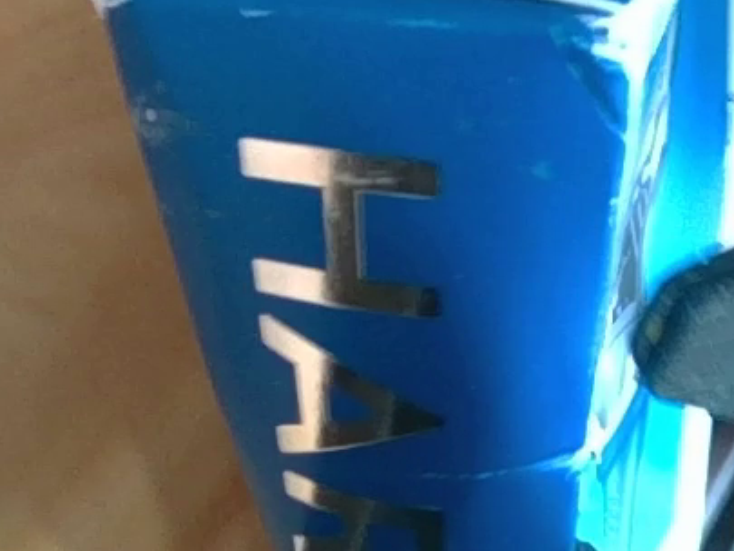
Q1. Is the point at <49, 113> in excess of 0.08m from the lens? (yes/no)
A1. yes

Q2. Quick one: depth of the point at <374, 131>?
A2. It's roughly 0.071m from the lens.

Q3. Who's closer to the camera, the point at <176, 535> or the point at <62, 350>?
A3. That would be the point at <62, 350>.

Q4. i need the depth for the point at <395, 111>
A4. It's 0.070m away.

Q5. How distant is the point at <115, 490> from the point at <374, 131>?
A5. It comes to 0.086m.

